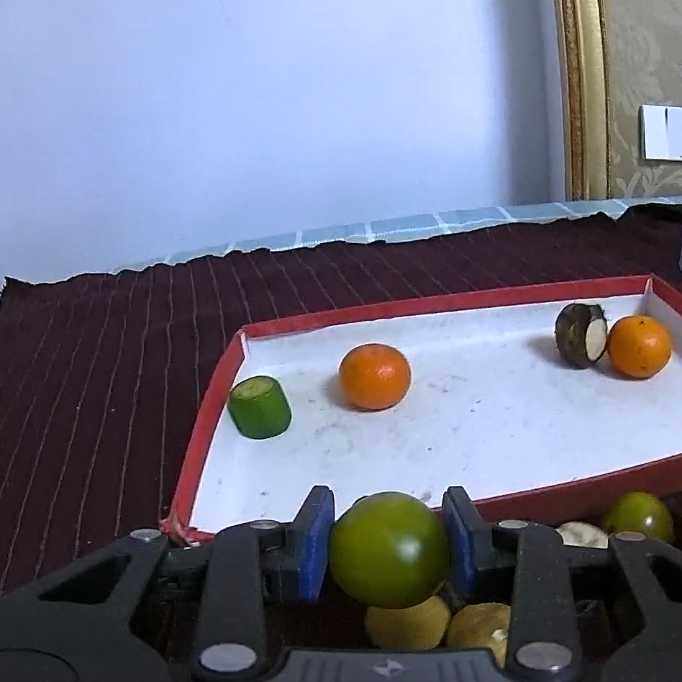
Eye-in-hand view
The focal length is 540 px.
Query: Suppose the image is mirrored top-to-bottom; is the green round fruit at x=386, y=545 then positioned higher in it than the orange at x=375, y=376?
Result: yes
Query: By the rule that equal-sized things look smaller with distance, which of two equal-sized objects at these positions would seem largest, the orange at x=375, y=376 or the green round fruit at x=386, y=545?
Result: the green round fruit
